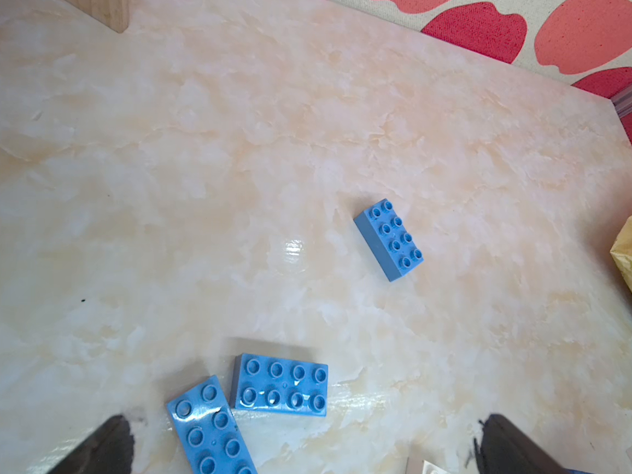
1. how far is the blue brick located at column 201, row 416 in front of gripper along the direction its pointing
0.086 m
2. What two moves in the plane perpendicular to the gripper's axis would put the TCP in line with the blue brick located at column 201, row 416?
left 0.065 m, down 0.108 m
